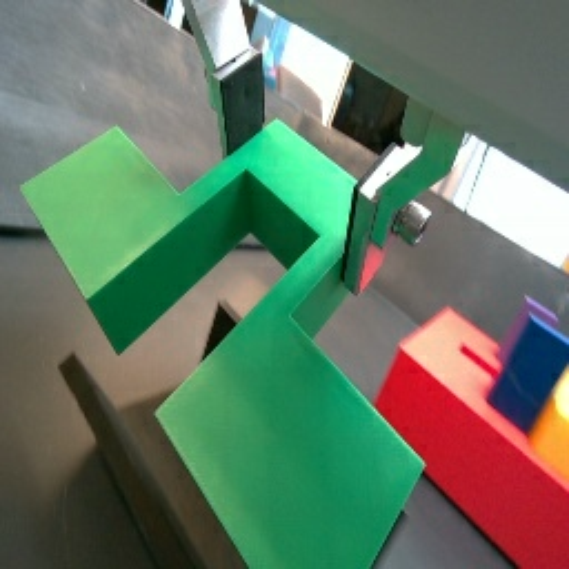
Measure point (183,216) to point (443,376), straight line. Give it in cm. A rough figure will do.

21 centimetres

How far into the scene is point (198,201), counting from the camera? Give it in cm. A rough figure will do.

14 centimetres

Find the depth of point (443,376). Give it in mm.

254 millimetres

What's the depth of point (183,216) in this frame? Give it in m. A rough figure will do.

0.14 metres

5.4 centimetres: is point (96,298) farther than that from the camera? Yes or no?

Yes

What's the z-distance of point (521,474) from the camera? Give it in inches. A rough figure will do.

9 inches

